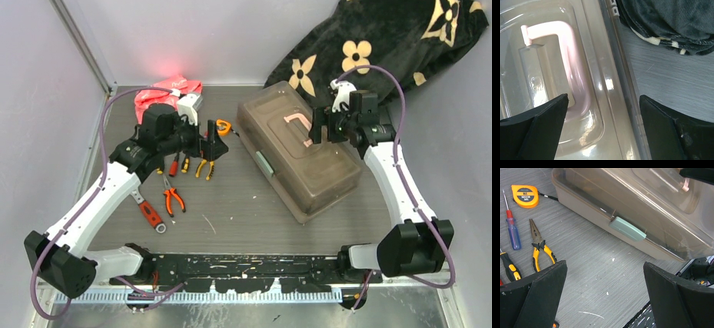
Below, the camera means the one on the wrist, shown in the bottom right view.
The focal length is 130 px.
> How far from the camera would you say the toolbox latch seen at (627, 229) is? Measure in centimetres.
Approx. 31.2 cm
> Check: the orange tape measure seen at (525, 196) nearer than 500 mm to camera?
Yes
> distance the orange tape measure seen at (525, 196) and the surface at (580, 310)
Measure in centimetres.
Approx. 34.2 cm
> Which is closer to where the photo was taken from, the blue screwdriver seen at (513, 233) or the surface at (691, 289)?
The surface at (691, 289)
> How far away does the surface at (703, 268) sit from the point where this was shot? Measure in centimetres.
Approx. 48.1 cm
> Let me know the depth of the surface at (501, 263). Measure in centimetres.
Approx. 31.8 cm
